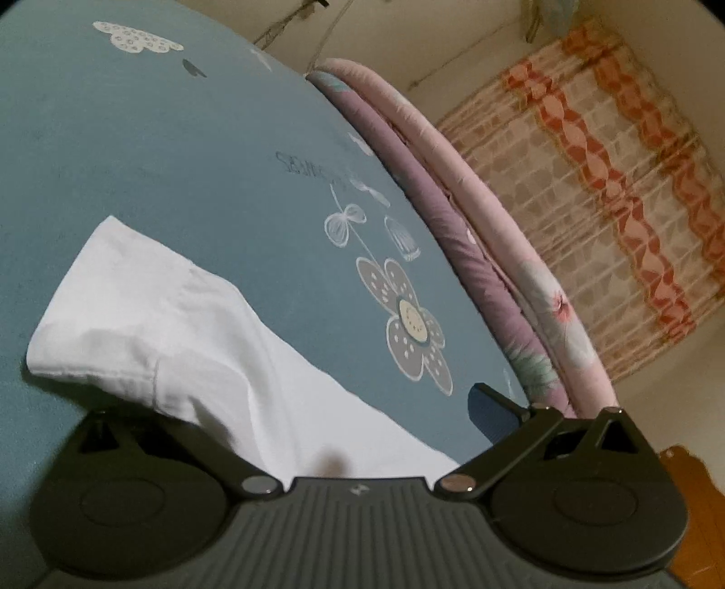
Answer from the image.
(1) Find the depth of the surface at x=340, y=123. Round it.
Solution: 26 inches.
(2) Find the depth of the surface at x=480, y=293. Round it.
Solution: 29 inches.
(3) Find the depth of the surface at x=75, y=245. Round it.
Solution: 4 inches.
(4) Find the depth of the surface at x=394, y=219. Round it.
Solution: 21 inches.
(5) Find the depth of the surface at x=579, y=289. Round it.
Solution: 77 inches.
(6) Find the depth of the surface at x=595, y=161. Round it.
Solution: 69 inches.
